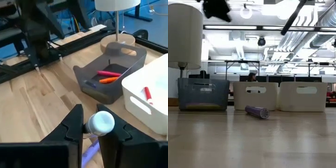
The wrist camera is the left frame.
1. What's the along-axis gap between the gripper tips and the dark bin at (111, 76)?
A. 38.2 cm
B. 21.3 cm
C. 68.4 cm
A
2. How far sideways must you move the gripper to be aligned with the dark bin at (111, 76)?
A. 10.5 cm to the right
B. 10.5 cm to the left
A
